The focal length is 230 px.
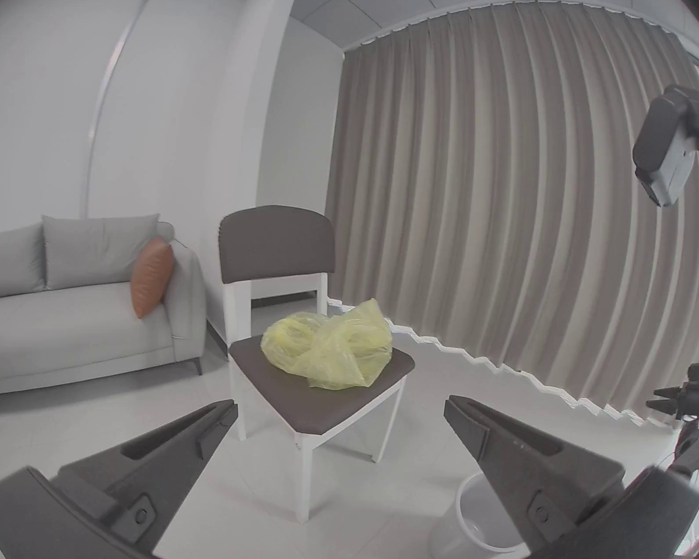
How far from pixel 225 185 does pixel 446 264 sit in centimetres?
149.6

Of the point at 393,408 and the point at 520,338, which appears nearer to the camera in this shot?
the point at 393,408

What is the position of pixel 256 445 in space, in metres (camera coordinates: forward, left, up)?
(0.655, 0.325, -0.595)

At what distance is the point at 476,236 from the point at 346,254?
117.8 centimetres

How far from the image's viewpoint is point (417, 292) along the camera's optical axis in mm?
1796

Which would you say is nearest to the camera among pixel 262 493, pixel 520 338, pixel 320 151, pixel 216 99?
pixel 262 493

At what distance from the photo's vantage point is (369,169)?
1962mm

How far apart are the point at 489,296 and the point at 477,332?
10.52 inches

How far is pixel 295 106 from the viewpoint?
5.814 ft

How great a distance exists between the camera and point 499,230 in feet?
4.301

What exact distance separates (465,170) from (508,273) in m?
0.752

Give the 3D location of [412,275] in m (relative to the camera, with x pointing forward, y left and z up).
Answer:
(1.785, -0.504, 0.032)

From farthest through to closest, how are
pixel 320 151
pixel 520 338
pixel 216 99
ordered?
pixel 320 151, pixel 520 338, pixel 216 99

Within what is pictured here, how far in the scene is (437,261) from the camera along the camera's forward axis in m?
1.597

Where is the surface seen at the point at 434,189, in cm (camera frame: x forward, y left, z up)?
(161.9, -64.6, 67.9)

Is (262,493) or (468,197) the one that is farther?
(468,197)

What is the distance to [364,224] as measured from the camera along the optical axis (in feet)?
6.750

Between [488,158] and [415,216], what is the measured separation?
0.673 m

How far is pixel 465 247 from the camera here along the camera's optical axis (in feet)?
4.761

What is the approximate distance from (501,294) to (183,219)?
7.018 ft

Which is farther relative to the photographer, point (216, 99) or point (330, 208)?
point (330, 208)

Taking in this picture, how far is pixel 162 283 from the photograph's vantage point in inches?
28.90

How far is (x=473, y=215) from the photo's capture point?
140.0cm
